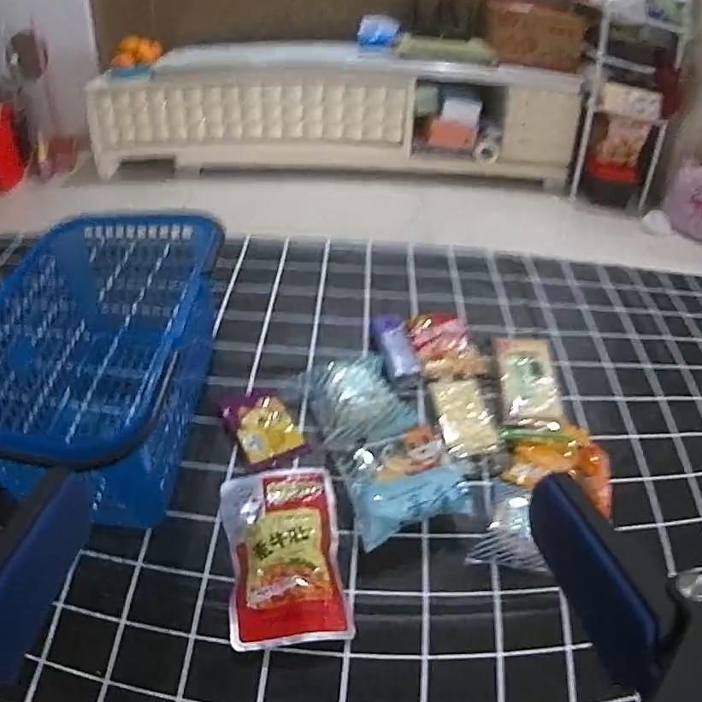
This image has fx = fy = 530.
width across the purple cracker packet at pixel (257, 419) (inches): 2.0
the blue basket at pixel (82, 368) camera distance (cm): 47.4
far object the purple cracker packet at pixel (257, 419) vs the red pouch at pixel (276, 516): purple cracker packet
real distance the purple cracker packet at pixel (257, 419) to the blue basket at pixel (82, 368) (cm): 18.9
